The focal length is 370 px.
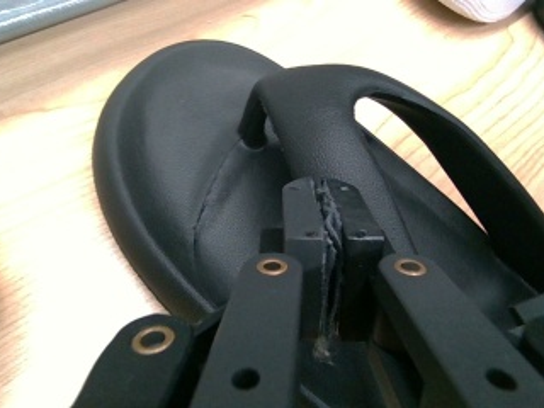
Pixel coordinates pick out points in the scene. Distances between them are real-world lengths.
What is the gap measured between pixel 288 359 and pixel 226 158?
0.351 ft

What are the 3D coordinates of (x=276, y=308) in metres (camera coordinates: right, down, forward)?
(0.001, 0.017, 0.060)

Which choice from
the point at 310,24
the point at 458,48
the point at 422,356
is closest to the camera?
the point at 422,356

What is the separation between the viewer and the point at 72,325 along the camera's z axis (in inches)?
4.89

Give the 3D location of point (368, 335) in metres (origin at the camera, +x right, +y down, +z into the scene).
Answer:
(0.021, 0.029, 0.081)

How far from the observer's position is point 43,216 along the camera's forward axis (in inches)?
5.39

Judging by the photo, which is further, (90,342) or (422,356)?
(90,342)

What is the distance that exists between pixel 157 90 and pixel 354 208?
0.105m

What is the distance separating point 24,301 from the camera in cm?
12.4

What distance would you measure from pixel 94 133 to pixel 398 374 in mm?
131

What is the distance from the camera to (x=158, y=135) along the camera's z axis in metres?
0.144

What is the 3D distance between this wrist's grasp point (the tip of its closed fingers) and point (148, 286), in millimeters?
62

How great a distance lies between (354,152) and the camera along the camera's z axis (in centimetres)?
9.5

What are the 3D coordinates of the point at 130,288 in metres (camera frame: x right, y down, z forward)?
(-0.051, 0.030, 0.134)

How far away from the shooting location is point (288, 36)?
212 millimetres

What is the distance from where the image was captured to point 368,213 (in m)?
0.080

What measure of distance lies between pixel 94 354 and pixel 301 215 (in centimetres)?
9.0

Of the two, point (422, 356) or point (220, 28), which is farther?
point (220, 28)

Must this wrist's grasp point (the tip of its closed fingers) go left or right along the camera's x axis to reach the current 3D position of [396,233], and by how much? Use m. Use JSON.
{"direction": "right", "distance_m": 0.018}

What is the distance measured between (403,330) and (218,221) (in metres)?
0.084

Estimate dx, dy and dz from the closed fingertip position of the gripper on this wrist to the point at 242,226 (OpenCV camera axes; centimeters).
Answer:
(-2.3, 0.6, 1.6)

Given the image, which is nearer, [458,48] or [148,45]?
[148,45]

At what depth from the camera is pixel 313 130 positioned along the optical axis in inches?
3.86

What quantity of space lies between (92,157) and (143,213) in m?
0.031

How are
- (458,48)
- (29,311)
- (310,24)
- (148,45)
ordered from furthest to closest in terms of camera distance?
(458,48), (310,24), (148,45), (29,311)

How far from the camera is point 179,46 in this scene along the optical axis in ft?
0.532

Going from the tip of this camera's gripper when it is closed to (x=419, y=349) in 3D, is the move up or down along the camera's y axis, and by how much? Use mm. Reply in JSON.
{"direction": "down", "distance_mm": 20}
